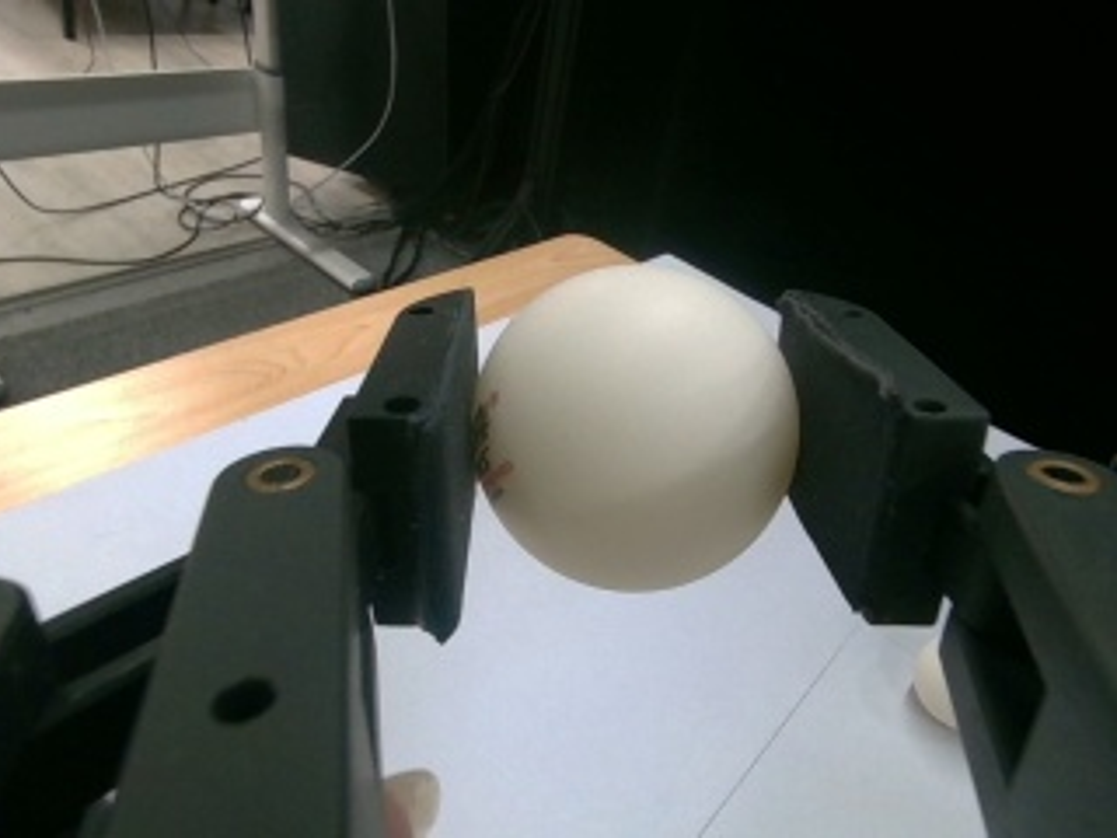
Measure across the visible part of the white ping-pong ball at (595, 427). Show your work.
Physical size ~ 4.3 cm
Edge pixels: (479, 427), (797, 427)
Size in the image = 797 - 479 = 318 px
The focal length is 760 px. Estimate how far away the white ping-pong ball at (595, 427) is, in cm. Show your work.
Distance = focal length * physical size / size in the image = 760 * 4.3 / 318 = 10.3 cm
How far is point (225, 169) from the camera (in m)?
2.284
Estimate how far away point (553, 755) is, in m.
0.288
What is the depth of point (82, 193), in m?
2.013
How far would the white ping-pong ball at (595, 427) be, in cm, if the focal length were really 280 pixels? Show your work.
Distance = focal length * physical size / size in the image = 280 * 4.3 / 318 = 3.8 cm
